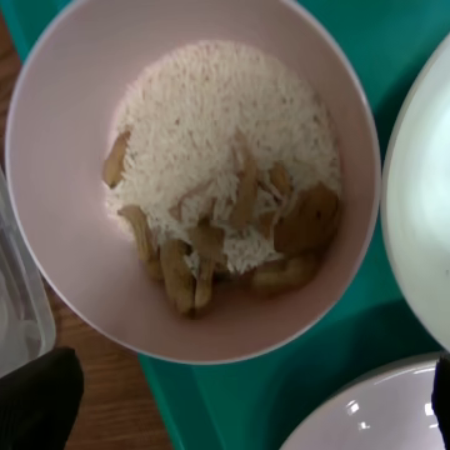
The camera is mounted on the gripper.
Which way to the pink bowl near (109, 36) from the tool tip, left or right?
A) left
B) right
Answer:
A)
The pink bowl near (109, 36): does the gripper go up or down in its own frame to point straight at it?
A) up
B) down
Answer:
A)
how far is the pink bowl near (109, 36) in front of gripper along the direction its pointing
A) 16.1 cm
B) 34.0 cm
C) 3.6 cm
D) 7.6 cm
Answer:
D)
